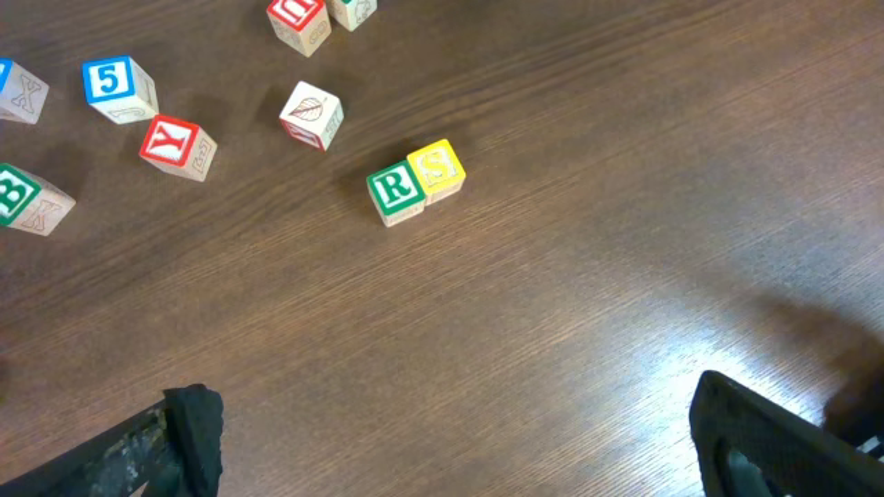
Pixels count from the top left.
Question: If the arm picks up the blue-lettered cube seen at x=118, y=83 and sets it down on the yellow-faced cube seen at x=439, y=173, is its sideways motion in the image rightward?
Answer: yes

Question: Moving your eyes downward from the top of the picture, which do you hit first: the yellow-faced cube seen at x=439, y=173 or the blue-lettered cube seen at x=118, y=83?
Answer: the blue-lettered cube

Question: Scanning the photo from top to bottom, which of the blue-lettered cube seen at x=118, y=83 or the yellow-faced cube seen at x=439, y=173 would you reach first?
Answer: the blue-lettered cube

